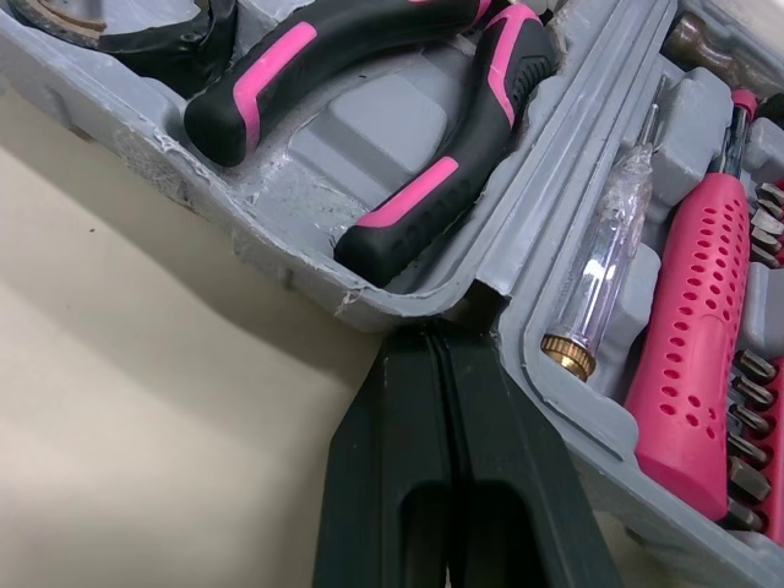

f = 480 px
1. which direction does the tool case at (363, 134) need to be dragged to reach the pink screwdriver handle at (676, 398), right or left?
Right
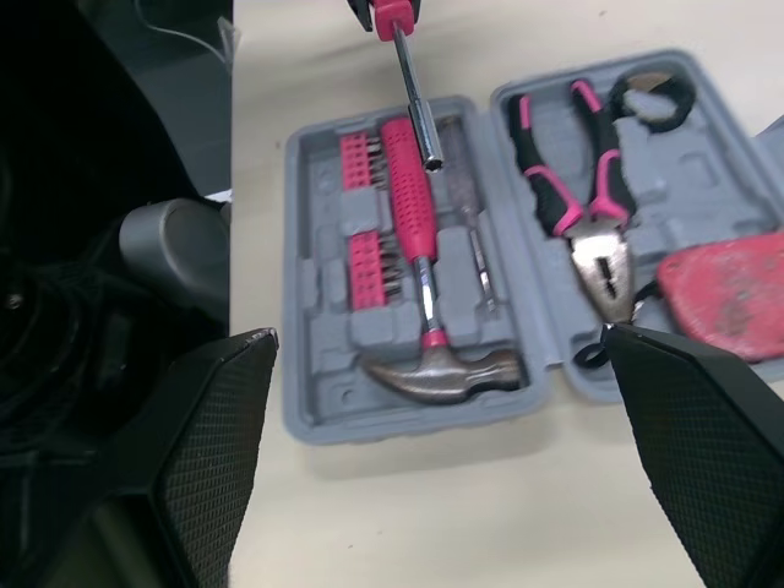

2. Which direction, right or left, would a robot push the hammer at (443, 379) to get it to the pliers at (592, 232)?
Right
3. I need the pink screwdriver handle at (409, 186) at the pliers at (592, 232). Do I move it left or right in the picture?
Right
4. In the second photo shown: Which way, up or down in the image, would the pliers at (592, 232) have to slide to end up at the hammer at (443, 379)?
Down
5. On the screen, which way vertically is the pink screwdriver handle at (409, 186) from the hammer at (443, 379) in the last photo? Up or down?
Up
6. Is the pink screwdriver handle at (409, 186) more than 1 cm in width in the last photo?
Yep
